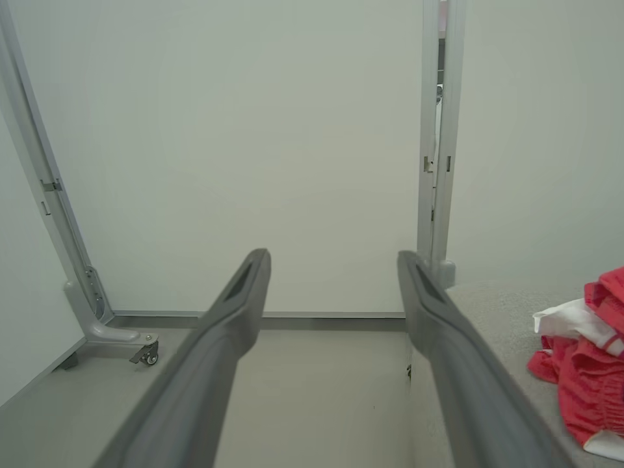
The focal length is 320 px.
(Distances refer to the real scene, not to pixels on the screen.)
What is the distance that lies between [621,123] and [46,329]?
141.2cm

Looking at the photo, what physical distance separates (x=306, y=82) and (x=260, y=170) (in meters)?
0.23

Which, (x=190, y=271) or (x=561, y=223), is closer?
(x=561, y=223)

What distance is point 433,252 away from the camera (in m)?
0.80

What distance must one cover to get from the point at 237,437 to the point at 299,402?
14.8cm

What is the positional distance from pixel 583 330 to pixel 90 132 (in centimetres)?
103.8

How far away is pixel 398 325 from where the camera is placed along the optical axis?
0.93 metres

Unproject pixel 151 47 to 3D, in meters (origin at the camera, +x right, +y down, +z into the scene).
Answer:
(-0.367, -0.427, 0.721)

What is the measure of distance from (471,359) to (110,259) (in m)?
1.09

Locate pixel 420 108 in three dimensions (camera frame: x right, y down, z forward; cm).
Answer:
(23.9, -27.4, 68.6)

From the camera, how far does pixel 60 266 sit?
83.4 cm

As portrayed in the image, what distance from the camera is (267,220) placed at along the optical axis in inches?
32.88

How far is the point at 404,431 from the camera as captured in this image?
62.1 centimetres

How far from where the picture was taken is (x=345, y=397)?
729mm

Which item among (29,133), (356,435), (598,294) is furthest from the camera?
(29,133)

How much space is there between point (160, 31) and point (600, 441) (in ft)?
3.15

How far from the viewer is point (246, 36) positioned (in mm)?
685

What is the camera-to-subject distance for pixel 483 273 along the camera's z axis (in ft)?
2.60

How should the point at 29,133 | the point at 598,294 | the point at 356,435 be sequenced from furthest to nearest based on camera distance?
the point at 29,133
the point at 356,435
the point at 598,294

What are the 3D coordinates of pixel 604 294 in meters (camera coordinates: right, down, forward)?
(0.250, 0.052, 0.257)

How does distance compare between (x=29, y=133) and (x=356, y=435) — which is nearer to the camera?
(x=356, y=435)

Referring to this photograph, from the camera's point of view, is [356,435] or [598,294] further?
[356,435]

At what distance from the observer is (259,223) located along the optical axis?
0.84 metres
